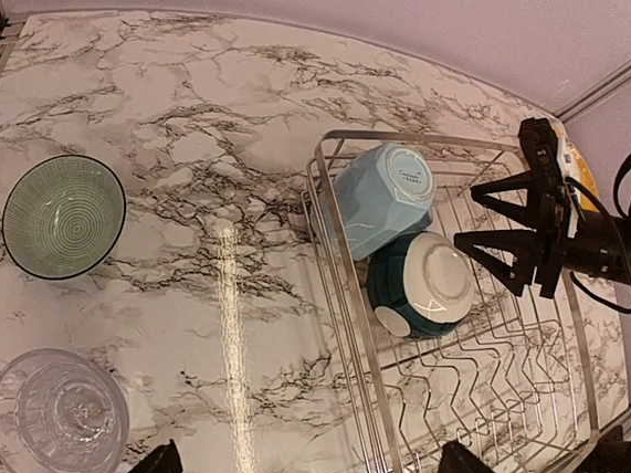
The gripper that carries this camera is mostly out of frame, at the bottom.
Is the dark-teal-and-white bowl at pixel <420, 279> left or right of the gripper, and by how much? -> 10.2cm to the right
In 3D, how far are the fingertips from the grey-green bowl at pixel <66, 207>? -> 32.3cm
I need to line up with the rack at pixel <503, 386>. How far sideways? -> 26.5cm to the right
Would a 10cm advance of the TCP along its approach vector fall short of the dark-teal-and-white bowl at pixel <420, 279>? -> yes
